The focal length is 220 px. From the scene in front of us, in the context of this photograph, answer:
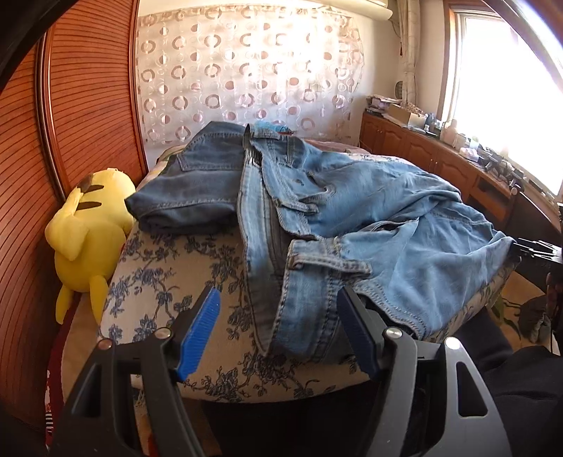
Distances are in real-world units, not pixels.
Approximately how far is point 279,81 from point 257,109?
1.153 feet

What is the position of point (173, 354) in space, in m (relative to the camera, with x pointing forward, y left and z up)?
(0.063, 0.039, -0.044)

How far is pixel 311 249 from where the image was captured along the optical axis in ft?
0.550

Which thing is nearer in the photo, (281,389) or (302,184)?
(281,389)

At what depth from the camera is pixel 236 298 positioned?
0.649ft

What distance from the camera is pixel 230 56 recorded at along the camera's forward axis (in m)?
1.433

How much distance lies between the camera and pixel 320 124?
2.020 m

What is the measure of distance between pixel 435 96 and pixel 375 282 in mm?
2281

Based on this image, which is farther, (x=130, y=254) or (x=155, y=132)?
(x=155, y=132)

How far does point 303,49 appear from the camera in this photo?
4.878 feet

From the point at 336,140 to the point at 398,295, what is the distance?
231.2 cm

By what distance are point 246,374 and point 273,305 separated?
63mm

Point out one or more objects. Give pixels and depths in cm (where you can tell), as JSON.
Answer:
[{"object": "cushion", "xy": [169, 281], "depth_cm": 20.5}, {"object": "jeans", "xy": [352, 196], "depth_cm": 30.1}, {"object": "plush toy", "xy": [88, 239]}]

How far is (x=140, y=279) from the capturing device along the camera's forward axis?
20.0 centimetres

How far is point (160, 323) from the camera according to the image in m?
0.165

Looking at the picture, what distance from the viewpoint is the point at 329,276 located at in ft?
0.495

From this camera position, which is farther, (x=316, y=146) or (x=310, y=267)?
(x=316, y=146)

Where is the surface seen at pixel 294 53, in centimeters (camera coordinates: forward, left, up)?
(150.8, -13.7, 169.6)
